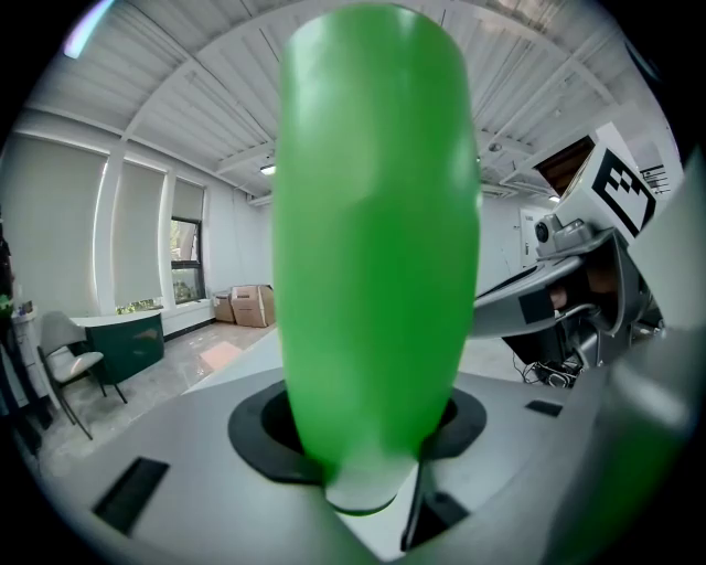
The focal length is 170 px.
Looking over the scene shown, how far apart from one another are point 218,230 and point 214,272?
0.80m

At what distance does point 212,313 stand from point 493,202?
6196mm

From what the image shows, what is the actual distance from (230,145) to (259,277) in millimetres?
2750

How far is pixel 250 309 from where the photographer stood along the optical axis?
224.1 centimetres

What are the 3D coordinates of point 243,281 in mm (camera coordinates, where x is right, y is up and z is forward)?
(-2319, -6, 3145)

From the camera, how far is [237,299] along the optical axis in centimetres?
224.2

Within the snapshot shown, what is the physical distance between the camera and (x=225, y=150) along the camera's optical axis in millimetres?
1824

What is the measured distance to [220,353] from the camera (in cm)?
148.3

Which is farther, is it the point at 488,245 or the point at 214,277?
the point at 488,245

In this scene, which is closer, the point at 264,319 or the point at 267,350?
the point at 267,350

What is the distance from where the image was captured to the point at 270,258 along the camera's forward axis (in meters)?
3.70

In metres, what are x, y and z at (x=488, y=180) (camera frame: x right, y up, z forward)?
(2.907, 2.192, 2.688)

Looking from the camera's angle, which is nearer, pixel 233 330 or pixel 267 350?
pixel 267 350

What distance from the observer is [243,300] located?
7.322 ft

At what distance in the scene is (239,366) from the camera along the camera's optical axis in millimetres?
519

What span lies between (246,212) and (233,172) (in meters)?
0.95

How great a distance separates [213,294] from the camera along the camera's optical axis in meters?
2.40
